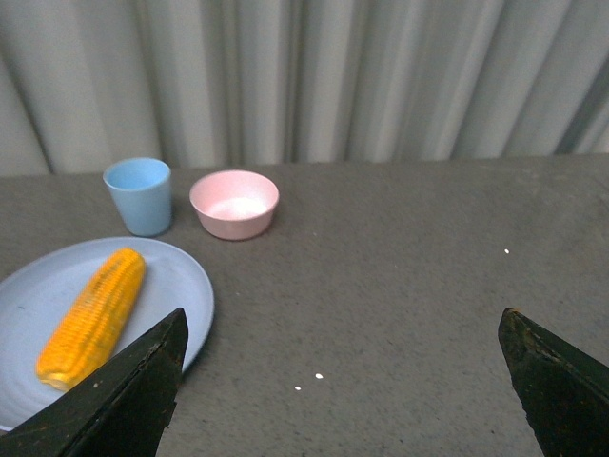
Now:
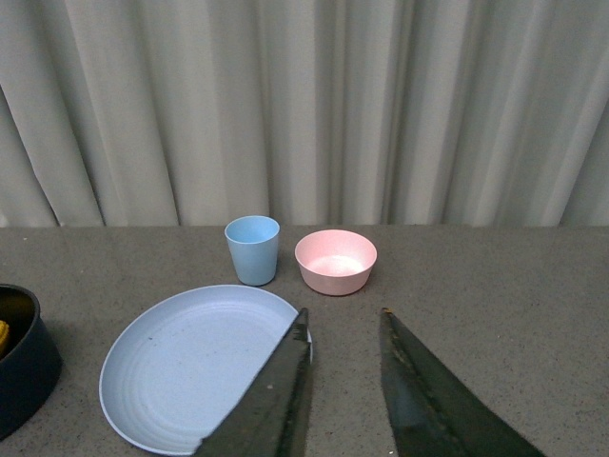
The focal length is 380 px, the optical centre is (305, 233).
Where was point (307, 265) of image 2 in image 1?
[205, 210]
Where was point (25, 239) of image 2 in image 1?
out of view
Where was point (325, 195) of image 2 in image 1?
[223, 134]
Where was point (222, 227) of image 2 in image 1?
[101, 174]
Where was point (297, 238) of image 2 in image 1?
[193, 182]
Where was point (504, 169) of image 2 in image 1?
[401, 104]
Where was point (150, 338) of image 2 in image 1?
[21, 307]
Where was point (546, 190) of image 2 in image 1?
[438, 125]
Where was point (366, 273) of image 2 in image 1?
[269, 215]
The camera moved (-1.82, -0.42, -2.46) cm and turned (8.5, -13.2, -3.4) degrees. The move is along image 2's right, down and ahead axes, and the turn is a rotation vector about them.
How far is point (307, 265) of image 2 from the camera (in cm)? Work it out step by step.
Match in image 1: (205, 210)
Lens distortion: small
Without the rotation = (205, 210) rotated by (-8.5, 13.2, 3.4) degrees = (295, 263)
Parallax in x = 295 - 307 = -12 px
Pixels from centre = 295 - 305 = -10 px
Depth = (focal length * move right - pixels from centre * move ahead) / parallax = (380 * (-1.82) - (-10) * (-2.46)) / (-12) = (-691.6 - 24.6) / (-12) = -716.2 / (-12) = 59.7 cm
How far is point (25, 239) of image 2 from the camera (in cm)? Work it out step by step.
Match in image 1: out of view, so can't triangulate
Depth: about 68.6 cm
